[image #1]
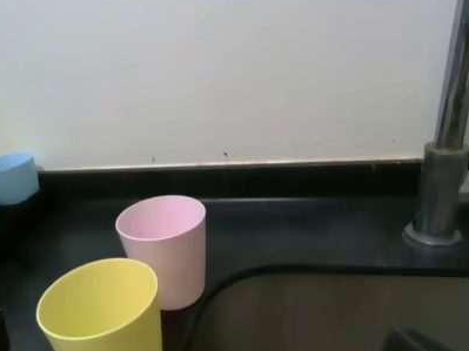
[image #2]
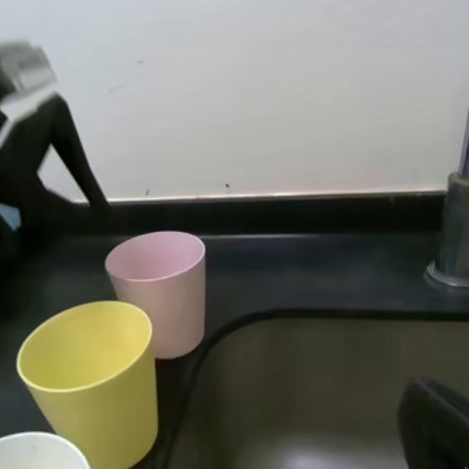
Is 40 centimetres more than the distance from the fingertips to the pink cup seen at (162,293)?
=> yes
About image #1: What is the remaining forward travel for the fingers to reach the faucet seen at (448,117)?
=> The forward offset of the faucet seen at (448,117) from the gripper's fingertips along the tool axis is 26.7 centimetres.
